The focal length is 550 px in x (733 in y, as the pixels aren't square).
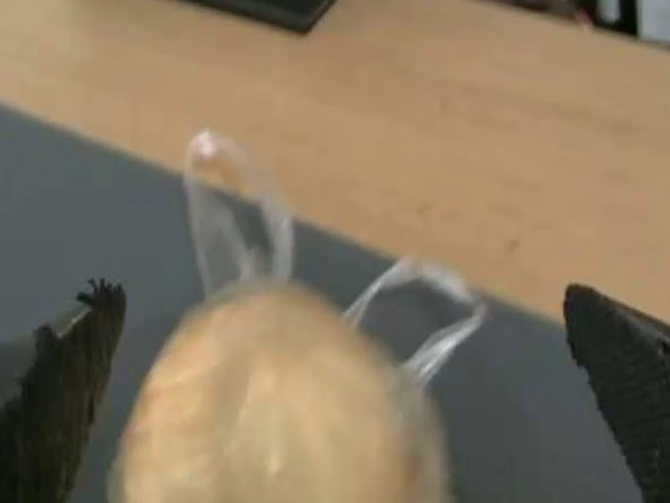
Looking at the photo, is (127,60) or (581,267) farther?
(127,60)

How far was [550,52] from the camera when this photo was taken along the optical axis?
352 mm

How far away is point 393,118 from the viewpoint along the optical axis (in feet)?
0.947

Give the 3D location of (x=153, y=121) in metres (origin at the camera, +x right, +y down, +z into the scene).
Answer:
(-0.090, -0.048, 0.269)

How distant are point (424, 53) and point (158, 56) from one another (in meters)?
0.156

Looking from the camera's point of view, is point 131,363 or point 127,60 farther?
point 127,60

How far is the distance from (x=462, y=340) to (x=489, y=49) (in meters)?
0.197

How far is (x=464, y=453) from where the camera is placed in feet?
0.548

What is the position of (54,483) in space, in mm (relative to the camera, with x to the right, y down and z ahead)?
(-49, 30, 91)

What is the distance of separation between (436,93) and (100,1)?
218mm

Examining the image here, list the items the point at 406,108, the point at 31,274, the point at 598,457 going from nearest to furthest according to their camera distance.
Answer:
the point at 598,457, the point at 31,274, the point at 406,108

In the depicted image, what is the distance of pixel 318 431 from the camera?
0.110m

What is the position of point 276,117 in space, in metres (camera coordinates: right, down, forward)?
(-0.030, -0.051, 0.280)

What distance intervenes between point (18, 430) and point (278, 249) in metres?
0.137

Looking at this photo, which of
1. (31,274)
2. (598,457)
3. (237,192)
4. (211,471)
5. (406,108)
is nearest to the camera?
(211,471)

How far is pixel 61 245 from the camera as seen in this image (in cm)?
21.0

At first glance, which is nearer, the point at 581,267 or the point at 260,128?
the point at 581,267

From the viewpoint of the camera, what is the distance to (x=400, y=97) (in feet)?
0.993

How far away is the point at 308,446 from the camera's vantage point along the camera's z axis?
0.109m

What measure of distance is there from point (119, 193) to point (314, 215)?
0.276ft

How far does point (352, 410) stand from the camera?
11.5cm

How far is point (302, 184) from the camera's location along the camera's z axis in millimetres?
246

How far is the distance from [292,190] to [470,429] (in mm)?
113
